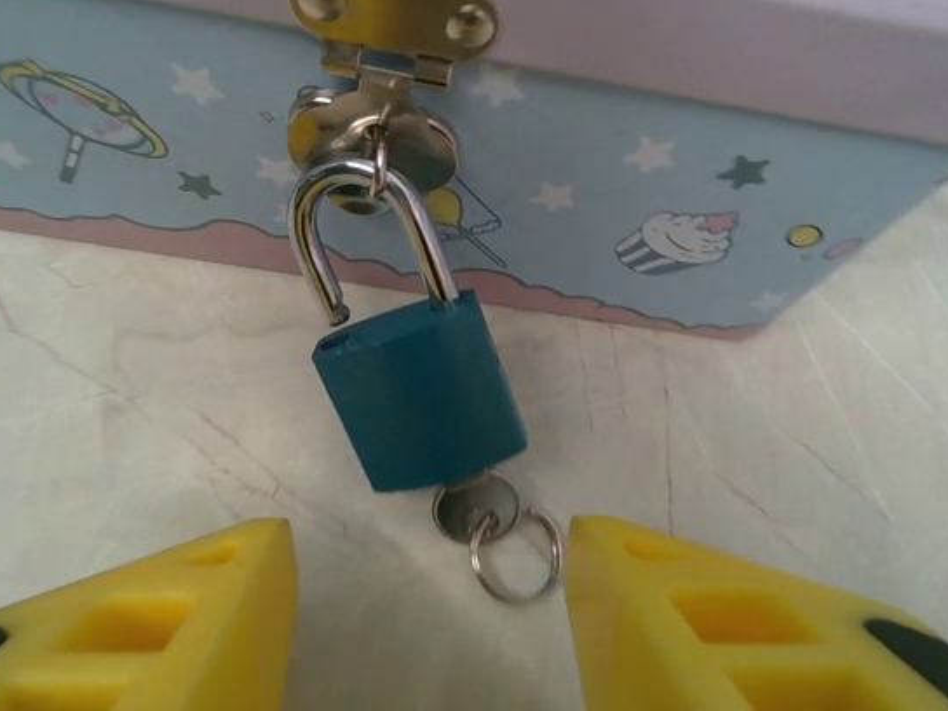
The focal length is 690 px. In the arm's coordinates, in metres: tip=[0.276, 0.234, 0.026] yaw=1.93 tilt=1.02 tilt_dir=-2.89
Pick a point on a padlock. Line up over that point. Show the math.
Padlock: pixel (420, 389)
Where the gripper would land: (413, 573)
Offset right in the picture ~ -0.002 m
Offset up in the picture ~ 0.019 m
Picture right, in the arm's axes = (cos(yaw), sin(yaw)) = (cos(1.93), sin(1.93)) = (-0.352, 0.936)
Picture up, in the arm's axes = (-sin(yaw), cos(yaw)) = (-0.936, -0.352)
Move = offset right * picture right + offset up * picture up = -0.002 * (-0.352, 0.936) + 0.019 * (-0.936, -0.352) = (-0.017, -0.009) m
Goal = tip + move = (0.276, 0.234) + (-0.017, -0.009) = (0.259, 0.225) m
Distance to move = sqrt((-0.017)**2 + (-0.009)**2) = 0.019 m
Lined up before moving (within 0.02 m)? 0.019 < 0.02, so yes
